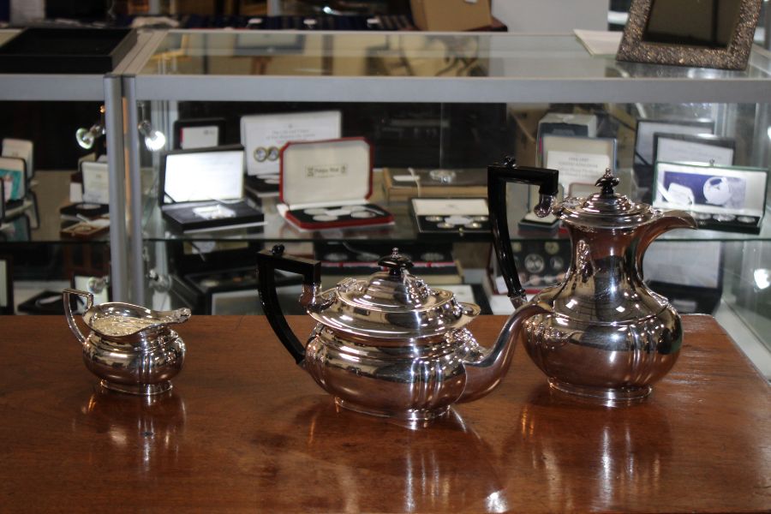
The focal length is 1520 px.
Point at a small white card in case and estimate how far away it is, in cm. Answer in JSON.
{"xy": [283, 133], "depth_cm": 241.4}
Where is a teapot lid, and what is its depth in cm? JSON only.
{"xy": [393, 305], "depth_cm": 143.6}
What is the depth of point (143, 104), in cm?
214.8
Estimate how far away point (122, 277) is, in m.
2.191
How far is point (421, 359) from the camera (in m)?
1.436
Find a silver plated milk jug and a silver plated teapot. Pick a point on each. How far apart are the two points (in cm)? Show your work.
Silver plated milk jug: pixel (129, 344), depth ≈ 151.1 cm
Silver plated teapot: pixel (385, 339), depth ≈ 143.0 cm
Gap across the image ≈ 25.5 cm
Depth gap = 151.1 − 143.0 = 8.1 cm
Distance = √(gap across the image² + depth gap²) = √(25.5² + 8.1²) = 26.8 cm
